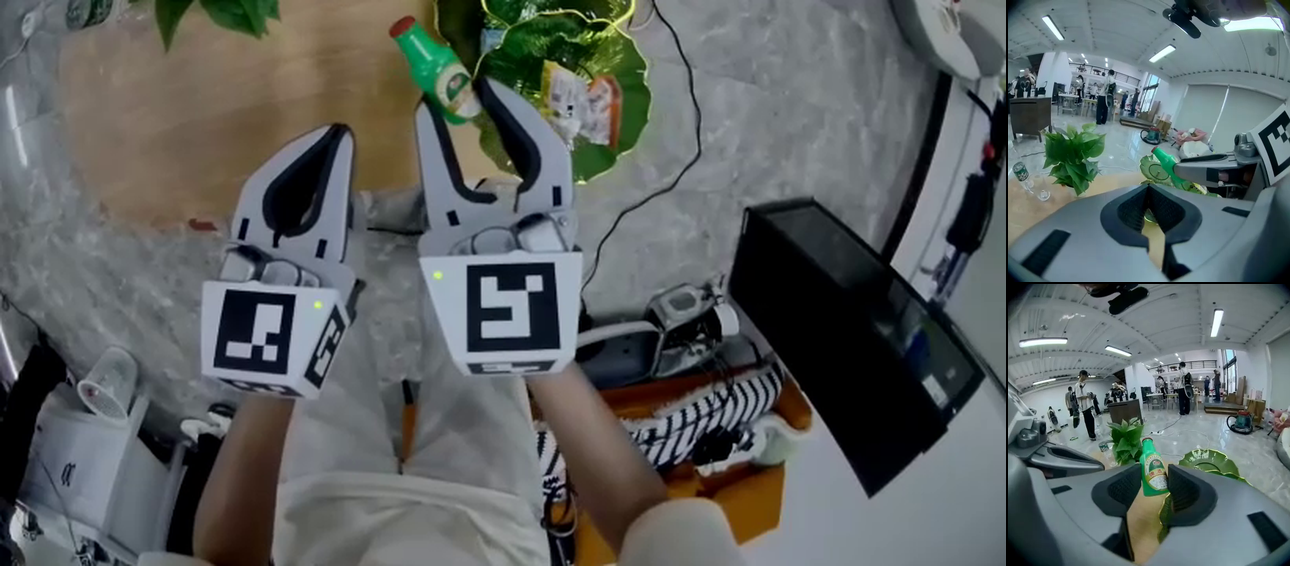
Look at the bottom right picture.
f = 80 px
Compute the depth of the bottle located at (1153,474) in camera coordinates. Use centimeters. 9.6 centimeters.
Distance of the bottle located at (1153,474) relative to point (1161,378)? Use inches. 200.7 inches.
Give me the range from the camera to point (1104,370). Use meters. 4.428 meters.
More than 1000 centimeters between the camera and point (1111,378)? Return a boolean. False
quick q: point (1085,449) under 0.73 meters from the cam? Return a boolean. False
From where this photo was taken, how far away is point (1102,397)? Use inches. 203.9 inches.
